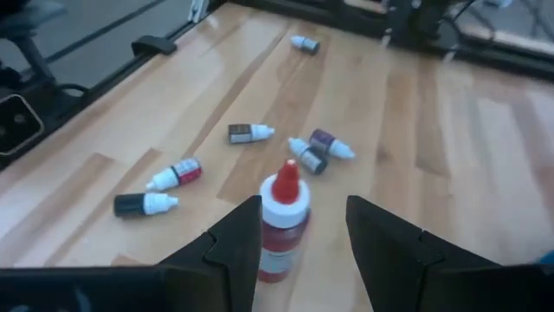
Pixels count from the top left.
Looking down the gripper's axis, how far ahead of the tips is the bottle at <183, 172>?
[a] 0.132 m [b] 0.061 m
a

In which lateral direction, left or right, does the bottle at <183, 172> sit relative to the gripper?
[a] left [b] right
a

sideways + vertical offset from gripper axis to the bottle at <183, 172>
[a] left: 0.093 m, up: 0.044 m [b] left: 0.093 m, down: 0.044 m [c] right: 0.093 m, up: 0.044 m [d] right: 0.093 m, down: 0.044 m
b

